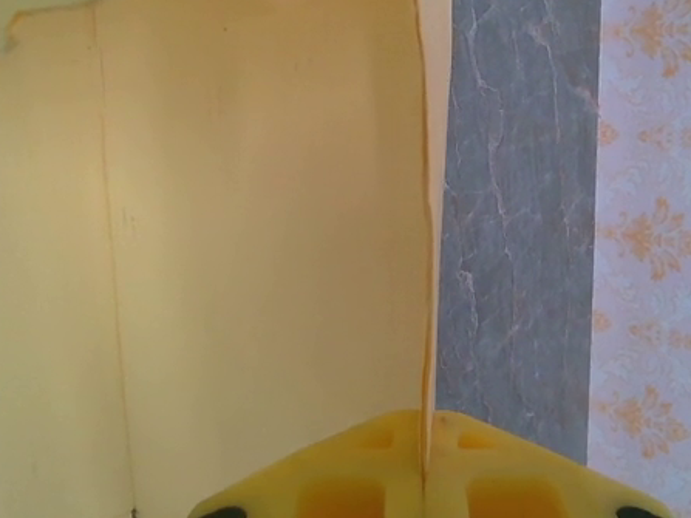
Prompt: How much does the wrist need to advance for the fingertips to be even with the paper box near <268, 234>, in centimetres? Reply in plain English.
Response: Ignoring sideways offset, the paper box near <268, 234> is ahead of the fingertips along the gripper's axis by 6.4 centimetres.

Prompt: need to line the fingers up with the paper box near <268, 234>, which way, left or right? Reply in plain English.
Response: To reach the paper box near <268, 234>, the hand has to go left.

